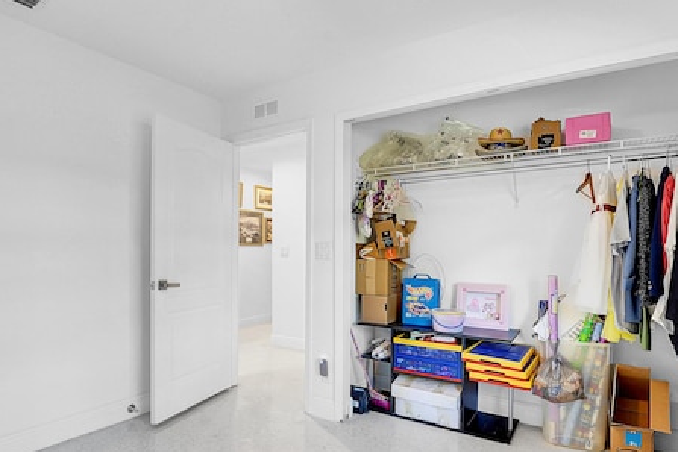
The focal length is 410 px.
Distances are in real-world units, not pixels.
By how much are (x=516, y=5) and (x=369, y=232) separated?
155 cm

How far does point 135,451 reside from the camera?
2293mm

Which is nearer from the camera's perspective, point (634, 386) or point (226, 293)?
point (634, 386)

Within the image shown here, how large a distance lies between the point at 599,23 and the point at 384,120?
5.15 feet

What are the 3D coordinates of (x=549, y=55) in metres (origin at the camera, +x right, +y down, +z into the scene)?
(1.09, -0.87, 2.23)

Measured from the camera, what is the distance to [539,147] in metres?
2.53

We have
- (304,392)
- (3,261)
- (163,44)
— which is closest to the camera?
(3,261)

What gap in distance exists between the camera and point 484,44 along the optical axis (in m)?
2.40

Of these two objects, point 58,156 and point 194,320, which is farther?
point 194,320

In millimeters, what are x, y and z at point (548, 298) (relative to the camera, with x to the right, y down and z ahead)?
(1275, 447, 2548)

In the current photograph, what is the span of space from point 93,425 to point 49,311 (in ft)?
2.63

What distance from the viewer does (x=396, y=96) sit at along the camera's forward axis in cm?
268

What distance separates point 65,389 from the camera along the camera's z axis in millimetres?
2429

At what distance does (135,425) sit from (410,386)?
6.09ft

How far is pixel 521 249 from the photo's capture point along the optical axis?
2809mm

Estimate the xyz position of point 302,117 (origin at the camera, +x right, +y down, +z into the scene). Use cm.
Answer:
(-27, -77, 303)

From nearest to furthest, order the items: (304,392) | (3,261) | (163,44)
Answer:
(3,261) < (163,44) < (304,392)

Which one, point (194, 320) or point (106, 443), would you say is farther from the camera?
point (194, 320)

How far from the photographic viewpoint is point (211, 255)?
3.14 metres

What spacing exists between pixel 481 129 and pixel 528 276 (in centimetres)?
104

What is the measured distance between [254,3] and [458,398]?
2580mm

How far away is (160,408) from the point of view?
2595 millimetres

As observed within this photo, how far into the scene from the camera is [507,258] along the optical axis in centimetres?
285
